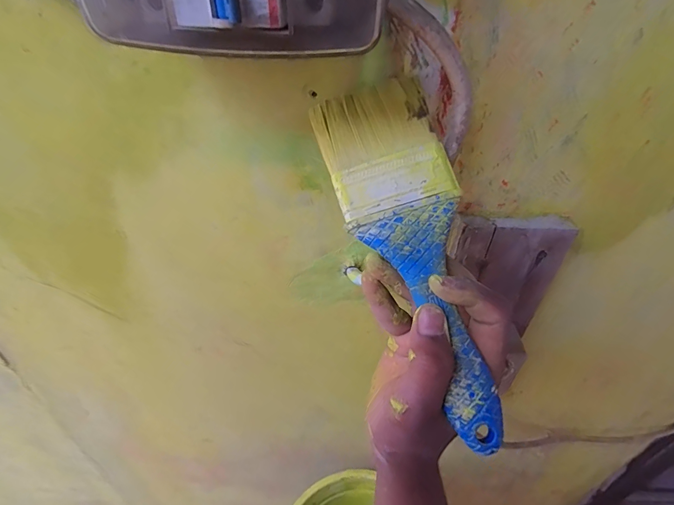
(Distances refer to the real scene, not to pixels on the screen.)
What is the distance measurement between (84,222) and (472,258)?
33.8 cm

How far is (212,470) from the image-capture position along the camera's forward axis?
645mm

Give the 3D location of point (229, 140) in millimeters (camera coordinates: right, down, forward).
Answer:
(-79, -83, 265)

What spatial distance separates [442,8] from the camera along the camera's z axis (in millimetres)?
216

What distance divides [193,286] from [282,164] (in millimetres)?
168

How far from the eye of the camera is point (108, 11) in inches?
6.66

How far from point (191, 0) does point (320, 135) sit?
102 mm

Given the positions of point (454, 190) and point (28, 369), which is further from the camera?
point (28, 369)

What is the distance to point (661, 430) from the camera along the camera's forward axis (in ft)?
1.78

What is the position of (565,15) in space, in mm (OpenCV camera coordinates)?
(137, -142, 216)

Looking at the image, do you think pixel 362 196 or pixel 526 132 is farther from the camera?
pixel 526 132

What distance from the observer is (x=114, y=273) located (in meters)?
0.36

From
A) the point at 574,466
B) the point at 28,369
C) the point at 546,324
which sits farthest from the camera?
the point at 574,466

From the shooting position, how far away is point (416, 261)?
209mm

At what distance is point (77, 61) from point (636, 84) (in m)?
0.37

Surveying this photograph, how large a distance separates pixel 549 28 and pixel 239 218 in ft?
0.84

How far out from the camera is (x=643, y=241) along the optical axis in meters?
0.32

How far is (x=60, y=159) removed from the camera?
0.29 meters

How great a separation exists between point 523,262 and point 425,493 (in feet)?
0.64

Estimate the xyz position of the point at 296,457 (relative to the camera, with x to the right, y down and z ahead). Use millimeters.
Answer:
(-67, 341, 599)

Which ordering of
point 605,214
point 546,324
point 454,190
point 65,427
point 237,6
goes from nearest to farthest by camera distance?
point 237,6, point 454,190, point 605,214, point 546,324, point 65,427

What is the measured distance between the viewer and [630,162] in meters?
0.28

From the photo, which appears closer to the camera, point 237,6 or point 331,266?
point 237,6
